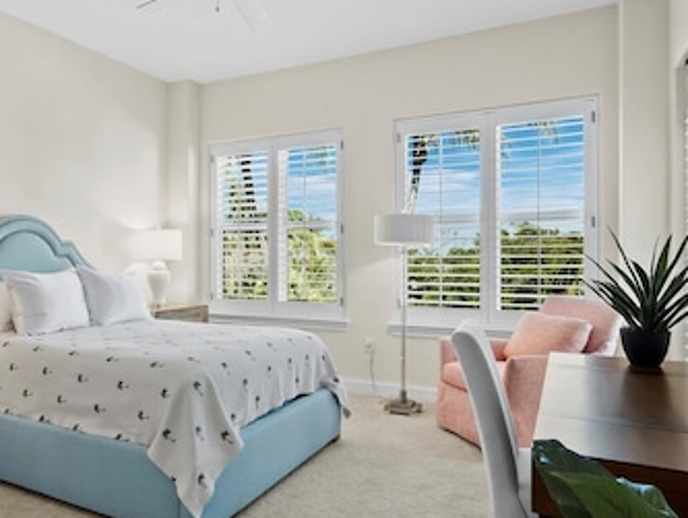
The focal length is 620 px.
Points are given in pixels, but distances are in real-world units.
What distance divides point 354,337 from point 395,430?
1.19m

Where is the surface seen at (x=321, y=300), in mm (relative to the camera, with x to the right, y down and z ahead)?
(-232, 350, 5364)

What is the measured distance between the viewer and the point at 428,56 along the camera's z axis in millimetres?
4972

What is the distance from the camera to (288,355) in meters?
3.33

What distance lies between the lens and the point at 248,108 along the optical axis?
560cm

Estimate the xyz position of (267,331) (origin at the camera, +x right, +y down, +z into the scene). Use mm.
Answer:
(-469, 423, 3625)

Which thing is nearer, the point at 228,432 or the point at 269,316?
the point at 228,432

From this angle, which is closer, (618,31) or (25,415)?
(25,415)

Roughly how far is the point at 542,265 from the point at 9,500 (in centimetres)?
371

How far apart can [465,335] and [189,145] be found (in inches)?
166

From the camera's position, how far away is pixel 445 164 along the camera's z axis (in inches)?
196

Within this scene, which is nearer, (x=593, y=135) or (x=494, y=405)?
(x=494, y=405)

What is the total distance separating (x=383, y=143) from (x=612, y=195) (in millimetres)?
1651

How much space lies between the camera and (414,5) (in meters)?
4.21

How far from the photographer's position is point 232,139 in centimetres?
567

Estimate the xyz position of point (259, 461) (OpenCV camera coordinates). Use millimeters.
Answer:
(-411, 943, 2881)

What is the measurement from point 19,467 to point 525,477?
224 cm

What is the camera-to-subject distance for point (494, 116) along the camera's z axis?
4841mm

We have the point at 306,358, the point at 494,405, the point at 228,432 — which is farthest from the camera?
the point at 306,358

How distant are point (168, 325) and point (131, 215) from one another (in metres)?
1.69

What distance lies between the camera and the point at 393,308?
5.11 m

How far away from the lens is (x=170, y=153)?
573cm

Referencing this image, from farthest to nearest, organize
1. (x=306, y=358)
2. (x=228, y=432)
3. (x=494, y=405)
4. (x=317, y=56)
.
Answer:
(x=317, y=56)
(x=306, y=358)
(x=228, y=432)
(x=494, y=405)
